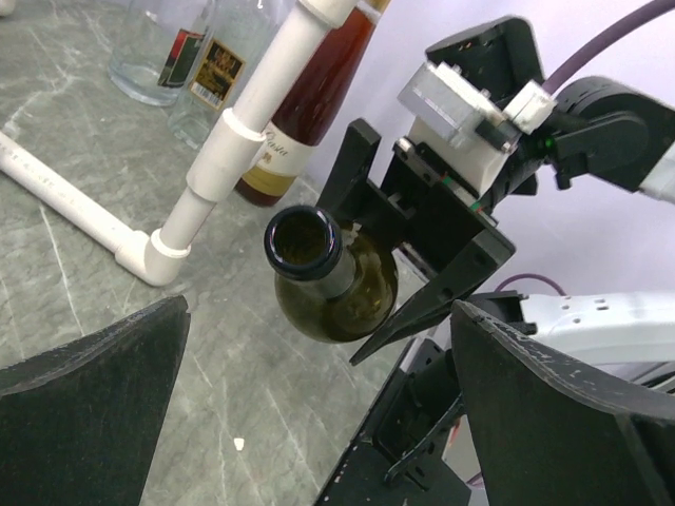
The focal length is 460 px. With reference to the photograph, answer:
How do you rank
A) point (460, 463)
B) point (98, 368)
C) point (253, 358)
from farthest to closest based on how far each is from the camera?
point (460, 463)
point (253, 358)
point (98, 368)

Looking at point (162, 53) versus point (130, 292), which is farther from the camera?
point (162, 53)

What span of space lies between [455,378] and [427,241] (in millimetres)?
199

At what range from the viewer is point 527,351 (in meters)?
0.10

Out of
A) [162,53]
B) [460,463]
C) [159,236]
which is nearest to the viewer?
[159,236]

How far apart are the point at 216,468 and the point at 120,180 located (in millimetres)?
303

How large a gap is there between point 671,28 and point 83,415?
70.0 cm

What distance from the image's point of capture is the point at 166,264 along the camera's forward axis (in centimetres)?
37.4

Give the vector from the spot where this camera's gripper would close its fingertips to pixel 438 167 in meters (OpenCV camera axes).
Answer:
(0.068, -0.071, 0.128)

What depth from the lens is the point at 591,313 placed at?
0.40 metres

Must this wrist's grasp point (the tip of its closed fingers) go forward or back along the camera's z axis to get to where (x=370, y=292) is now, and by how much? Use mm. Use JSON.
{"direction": "forward", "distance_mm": 101}

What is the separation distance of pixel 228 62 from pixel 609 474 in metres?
0.54

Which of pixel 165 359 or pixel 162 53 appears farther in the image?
pixel 162 53

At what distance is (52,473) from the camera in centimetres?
7.8

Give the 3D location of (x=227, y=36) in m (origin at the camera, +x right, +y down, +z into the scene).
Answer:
(-0.123, -0.242, 0.506)

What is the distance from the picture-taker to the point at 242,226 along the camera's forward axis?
0.53 m

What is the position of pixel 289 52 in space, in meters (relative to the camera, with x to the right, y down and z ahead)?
(-0.029, -0.122, 0.277)

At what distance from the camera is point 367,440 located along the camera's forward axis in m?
0.42

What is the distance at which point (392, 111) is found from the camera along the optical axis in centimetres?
70.3

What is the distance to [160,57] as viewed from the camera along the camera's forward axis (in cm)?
56.0

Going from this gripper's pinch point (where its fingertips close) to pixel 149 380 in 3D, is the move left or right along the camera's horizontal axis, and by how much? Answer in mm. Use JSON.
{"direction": "left", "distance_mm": 43}

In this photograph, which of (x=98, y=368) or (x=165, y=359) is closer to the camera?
(x=98, y=368)

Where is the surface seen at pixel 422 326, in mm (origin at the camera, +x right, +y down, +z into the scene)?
(60, 51, 319)

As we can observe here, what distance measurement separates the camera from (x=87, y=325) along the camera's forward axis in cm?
33.7

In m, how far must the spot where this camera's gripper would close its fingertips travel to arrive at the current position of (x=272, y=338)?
0.30

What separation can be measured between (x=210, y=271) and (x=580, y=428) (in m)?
0.41

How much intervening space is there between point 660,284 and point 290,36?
621mm
